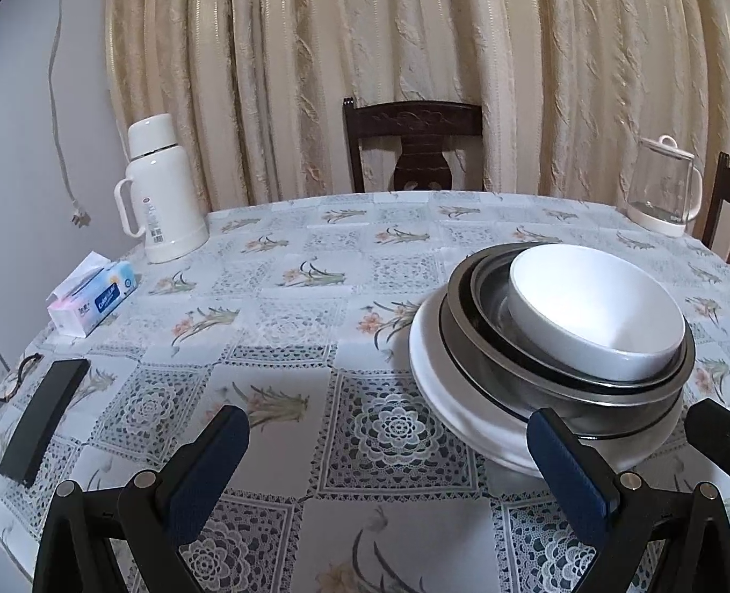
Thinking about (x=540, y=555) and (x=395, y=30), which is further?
(x=395, y=30)

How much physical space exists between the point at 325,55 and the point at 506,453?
947mm

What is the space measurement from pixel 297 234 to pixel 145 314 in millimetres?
258

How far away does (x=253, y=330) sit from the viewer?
29.6 cm

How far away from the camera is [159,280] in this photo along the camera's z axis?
419 mm

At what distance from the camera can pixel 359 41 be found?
0.70 metres

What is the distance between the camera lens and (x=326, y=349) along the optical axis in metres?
0.27

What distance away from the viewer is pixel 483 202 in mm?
553

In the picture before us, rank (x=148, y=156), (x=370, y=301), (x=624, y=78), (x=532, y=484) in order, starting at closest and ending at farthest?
(x=532, y=484), (x=370, y=301), (x=148, y=156), (x=624, y=78)

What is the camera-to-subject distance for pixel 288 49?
650mm

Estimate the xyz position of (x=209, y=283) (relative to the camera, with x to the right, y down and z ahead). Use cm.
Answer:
(-20.0, -1.8, 39.0)

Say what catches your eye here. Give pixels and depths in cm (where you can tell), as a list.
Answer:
- black case [45, 421]
- white plate [439, 376]: 17.1 cm
- white bowl [590, 313]: 18.9 cm
- round table [279, 291]: 35.5 cm
- tissue pack [94, 297]
- white thermos [157, 189]: 43.2 cm

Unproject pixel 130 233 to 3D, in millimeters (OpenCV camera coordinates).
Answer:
(-379, -105, 429)

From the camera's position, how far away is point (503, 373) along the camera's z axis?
135 mm

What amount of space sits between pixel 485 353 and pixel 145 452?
0.773ft

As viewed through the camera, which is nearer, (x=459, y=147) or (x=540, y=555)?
(x=540, y=555)

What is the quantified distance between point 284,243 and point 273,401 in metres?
0.30

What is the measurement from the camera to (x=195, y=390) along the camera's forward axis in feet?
0.77
